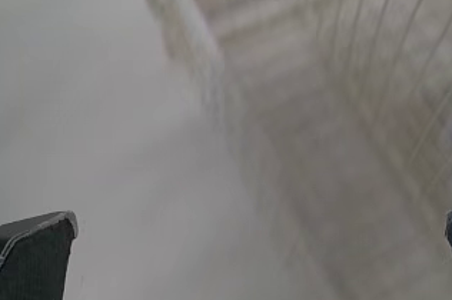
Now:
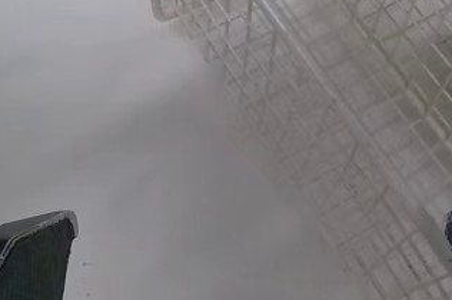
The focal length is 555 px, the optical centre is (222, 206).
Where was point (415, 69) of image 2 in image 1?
[398, 120]
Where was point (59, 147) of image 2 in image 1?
[68, 170]
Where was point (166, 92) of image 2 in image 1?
[168, 126]
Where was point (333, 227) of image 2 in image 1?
[307, 262]
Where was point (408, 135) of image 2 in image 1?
[385, 181]
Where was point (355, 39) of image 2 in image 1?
[345, 88]
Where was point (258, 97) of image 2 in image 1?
[250, 137]
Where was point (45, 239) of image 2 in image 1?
on the gripper
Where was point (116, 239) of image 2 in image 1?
[111, 257]
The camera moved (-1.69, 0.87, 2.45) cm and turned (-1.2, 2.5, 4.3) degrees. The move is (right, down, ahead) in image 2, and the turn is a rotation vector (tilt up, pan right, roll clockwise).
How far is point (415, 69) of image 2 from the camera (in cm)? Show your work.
Same point in image 1: (398, 120)
Lens distortion: small
Without the rotation = (398, 120) rotated by (1.2, -2.5, -4.3) degrees = (365, 97)
Shift in x = 365 - 415 = -50 px
Pixels from centre = 365 - 222 = 143 px
Depth = (focal length × move right - pixels from centre × move ahead) / shift = (555 × (-1.69) - 143 × 2.45) / (-50) = (-937.95 - 350.35) / (-50) = -1288.3 / (-50) = 25.8 cm
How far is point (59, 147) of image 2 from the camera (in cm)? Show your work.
Same point in image 1: (68, 170)
Lens distortion: small
Without the rotation = (68, 170) rotated by (1.2, -2.5, -4.3) degrees = (39, 171)
Shift in y = 171 - 147 = 24 px
Pixels from centre = 171 - 206 = -35 px
Depth = (focal length × move down - pixels from centre × move ahead) / shift = (555 × 0.87 - (-35) × 2.45) / 24 = (482.85 - (-85.75)) / 24 = 568.6 / 24 = 23.7 cm
